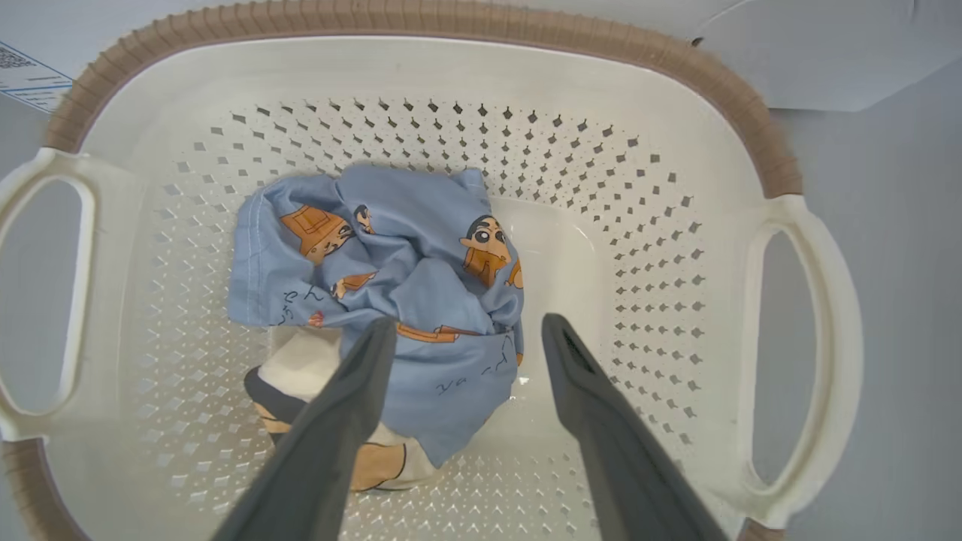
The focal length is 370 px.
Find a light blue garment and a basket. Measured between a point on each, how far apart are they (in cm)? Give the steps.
Light blue garment: pixel (439, 252), depth ~ 19.9 cm
Basket: pixel (619, 137), depth ~ 16.8 cm
Difference across the image ~ 10.0 cm
Depth difference = 19.9 - 16.8 = 3.1 cm
Straight-line distance = sqrt(difference across the image**2 + depth difference**2) = sqrt(10.0**2 + 3.1**2) = 10.5 cm
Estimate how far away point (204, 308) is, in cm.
20.3
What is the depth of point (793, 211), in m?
0.12
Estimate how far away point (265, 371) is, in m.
0.18
